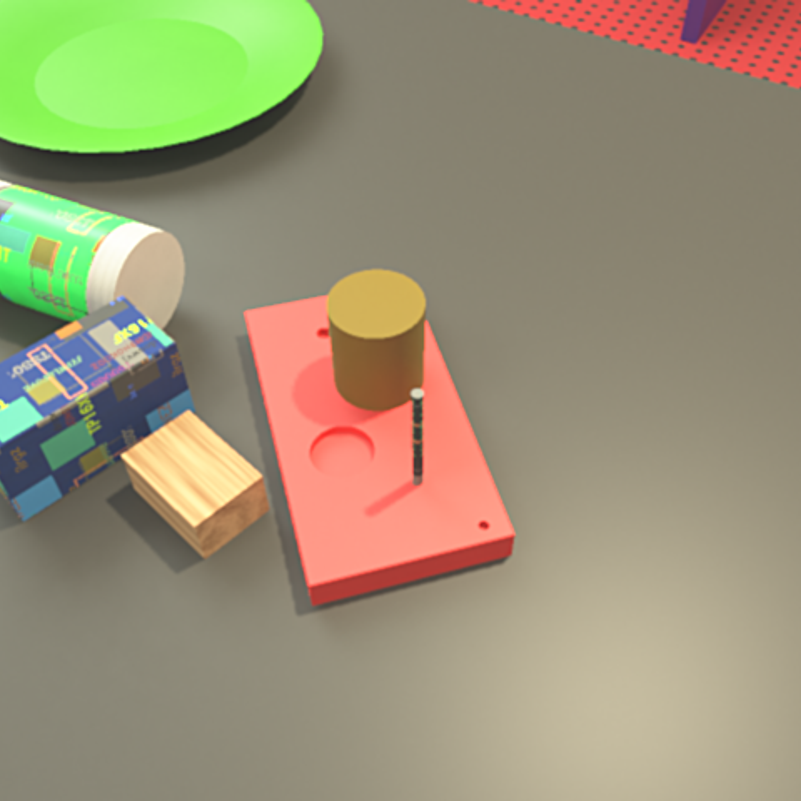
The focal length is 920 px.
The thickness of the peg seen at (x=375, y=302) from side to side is 4.2 cm.
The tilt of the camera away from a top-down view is 41°.
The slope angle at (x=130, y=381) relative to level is 89°.
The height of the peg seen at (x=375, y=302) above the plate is 4.7 cm.
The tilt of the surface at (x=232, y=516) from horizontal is 90°.
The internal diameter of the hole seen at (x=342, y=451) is 2.8 cm.
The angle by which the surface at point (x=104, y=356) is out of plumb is 90°.
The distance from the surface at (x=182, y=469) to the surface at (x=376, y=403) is 8.8 cm.
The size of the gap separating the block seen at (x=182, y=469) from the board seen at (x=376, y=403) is 0.8 cm.
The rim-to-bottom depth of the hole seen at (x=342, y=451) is 0.5 cm.
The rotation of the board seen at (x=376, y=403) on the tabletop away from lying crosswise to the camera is 75°.
